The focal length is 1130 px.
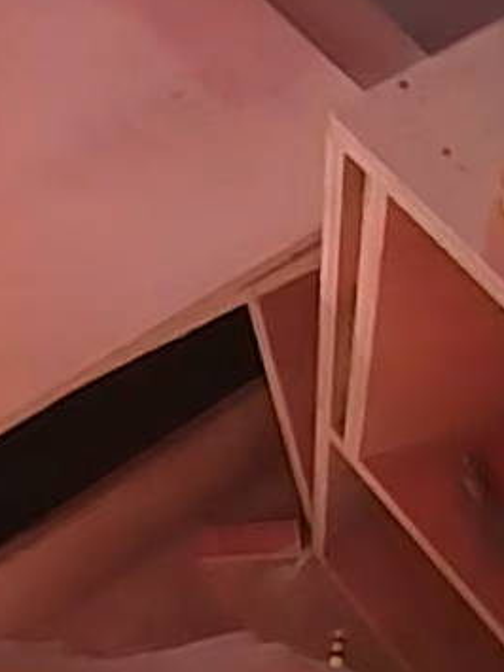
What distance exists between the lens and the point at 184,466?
3.913 ft

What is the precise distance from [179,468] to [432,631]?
1.048ft

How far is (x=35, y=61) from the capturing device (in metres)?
0.976

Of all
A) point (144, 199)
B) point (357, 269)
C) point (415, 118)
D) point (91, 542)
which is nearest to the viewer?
point (415, 118)

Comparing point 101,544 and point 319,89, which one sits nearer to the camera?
point 319,89

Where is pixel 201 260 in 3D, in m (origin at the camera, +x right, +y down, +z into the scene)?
(-0.037, -0.058, 0.859)

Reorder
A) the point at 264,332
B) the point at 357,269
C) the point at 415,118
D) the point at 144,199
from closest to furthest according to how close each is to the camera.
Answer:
the point at 415,118
the point at 357,269
the point at 144,199
the point at 264,332

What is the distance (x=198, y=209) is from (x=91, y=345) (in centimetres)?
14.4

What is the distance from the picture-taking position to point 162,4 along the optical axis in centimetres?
100.2

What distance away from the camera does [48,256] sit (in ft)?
2.902

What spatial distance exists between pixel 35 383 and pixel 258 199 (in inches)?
8.64

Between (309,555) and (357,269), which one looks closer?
(357,269)

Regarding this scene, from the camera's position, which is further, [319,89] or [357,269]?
[319,89]

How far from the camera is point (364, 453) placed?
988 millimetres

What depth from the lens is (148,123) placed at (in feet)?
3.071

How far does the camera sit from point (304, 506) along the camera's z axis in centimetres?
125.2

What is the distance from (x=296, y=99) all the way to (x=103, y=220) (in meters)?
0.189

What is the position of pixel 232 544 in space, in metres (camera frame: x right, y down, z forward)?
(-0.019, 0.224, 1.264)

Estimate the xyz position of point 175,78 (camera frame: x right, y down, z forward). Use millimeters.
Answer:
(-66, -220, 954)

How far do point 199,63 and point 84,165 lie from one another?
0.446 feet

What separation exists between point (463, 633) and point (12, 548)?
47.2 cm

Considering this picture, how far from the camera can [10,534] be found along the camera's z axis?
3.636ft

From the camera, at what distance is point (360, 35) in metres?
1.028
